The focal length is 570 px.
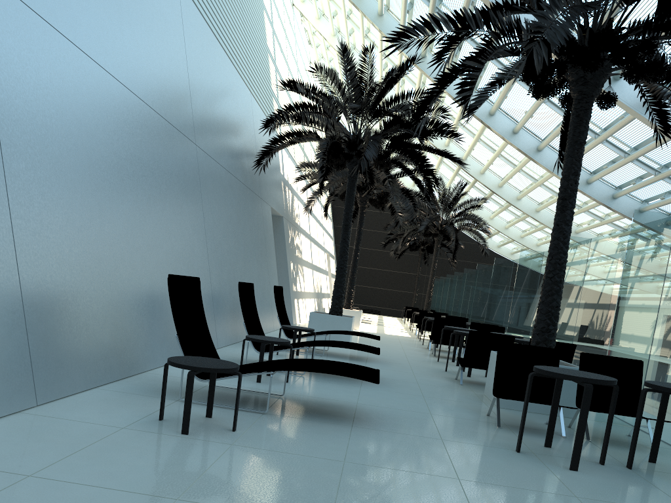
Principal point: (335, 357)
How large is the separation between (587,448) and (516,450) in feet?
3.24

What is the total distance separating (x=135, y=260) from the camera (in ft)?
21.4

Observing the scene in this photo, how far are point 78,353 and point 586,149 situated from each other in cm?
1572

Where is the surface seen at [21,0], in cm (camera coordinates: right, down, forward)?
(-258, -294, 470)

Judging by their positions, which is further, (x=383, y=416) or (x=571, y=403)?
(x=571, y=403)

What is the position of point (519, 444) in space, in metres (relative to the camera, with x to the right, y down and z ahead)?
(1.62, 0.77, 5.05)

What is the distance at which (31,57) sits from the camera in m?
4.77

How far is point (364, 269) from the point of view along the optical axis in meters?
37.8

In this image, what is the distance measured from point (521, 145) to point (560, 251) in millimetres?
12612

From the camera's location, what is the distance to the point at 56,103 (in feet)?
16.7

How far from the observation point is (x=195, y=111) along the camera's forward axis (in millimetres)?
9243

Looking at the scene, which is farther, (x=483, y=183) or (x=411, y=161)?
(x=483, y=183)

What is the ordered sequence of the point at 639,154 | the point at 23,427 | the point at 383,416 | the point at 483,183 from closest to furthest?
1. the point at 23,427
2. the point at 383,416
3. the point at 639,154
4. the point at 483,183

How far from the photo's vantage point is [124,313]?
611 cm

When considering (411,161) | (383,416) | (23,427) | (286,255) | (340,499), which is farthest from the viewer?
(286,255)

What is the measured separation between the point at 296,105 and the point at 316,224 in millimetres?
13764

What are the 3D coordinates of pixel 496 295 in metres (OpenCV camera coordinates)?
(4.36, -1.68, 15.47)

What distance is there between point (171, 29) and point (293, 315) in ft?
32.9

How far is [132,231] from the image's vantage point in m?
6.48

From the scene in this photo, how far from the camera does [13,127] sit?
4.45 metres

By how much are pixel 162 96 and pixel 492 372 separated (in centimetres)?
589

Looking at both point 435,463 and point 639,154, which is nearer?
point 435,463

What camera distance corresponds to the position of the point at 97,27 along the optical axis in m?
6.03
